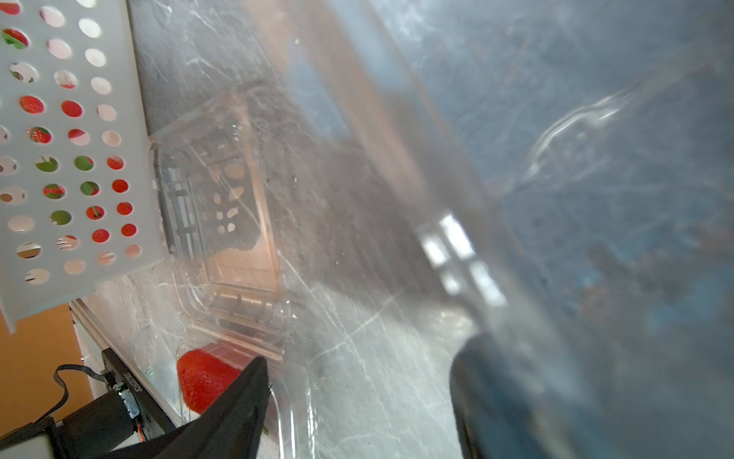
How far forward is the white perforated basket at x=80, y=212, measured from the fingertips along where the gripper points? 83 millimeters
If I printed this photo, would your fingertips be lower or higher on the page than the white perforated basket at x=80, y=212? lower
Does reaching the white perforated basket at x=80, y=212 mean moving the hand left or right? left
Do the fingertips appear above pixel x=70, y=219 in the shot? no
